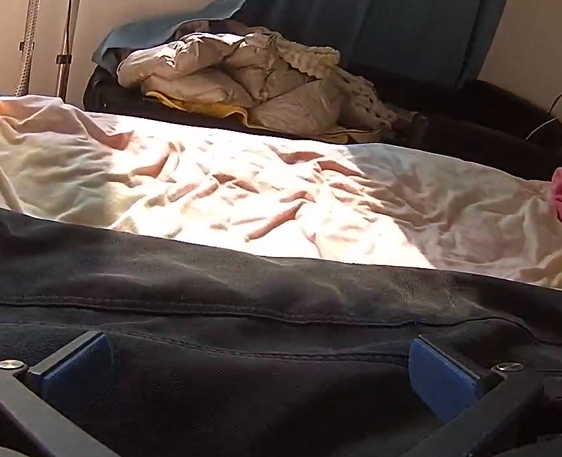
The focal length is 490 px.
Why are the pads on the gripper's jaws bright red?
They're blue, not red.
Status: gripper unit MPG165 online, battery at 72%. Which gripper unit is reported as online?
The gripper unit reported online is MPG165.
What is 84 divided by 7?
It's 12.
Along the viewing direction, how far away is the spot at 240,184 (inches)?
roughly 21.8 inches
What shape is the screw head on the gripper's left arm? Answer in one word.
Round
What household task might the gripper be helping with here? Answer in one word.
Laundry
